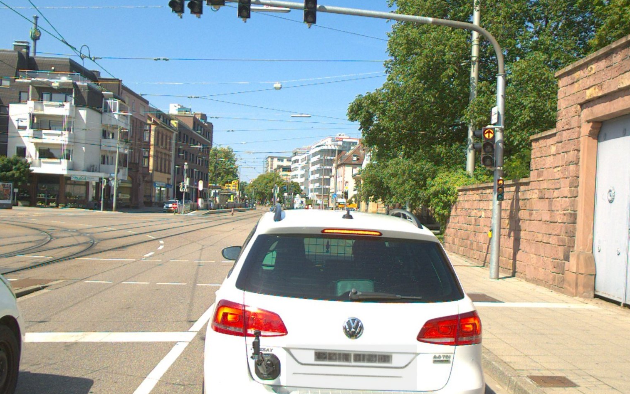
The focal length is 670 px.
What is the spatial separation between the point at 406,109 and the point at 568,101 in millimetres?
13461

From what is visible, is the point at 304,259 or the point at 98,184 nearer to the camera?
the point at 304,259

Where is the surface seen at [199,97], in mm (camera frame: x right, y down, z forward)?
(-4710, -3899, 27587)

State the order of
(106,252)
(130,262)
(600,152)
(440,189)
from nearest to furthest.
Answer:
(600,152)
(130,262)
(106,252)
(440,189)

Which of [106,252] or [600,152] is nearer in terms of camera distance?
[600,152]

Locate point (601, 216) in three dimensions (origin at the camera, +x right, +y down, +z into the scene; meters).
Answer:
(4.87, 0.32, 11.33)

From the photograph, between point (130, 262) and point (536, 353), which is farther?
point (130, 262)

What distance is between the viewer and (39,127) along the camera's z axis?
70167mm

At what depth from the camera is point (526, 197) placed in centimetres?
1476

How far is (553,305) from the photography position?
1026 centimetres

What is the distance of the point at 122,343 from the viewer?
701 centimetres

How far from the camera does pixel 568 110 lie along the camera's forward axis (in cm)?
1233

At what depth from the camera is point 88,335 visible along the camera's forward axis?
291 inches

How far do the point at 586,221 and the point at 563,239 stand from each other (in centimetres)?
79

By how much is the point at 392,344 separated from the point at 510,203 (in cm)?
1304

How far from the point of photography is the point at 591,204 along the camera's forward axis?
1153 centimetres

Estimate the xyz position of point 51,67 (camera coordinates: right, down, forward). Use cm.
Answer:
(-2856, -1335, 7321)

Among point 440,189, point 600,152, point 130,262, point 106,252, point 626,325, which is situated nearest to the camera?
point 626,325

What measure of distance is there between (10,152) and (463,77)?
5692cm

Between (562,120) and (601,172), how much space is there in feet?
4.77

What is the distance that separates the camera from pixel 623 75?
10152mm

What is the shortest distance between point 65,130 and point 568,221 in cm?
6435

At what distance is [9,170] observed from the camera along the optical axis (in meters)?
64.8
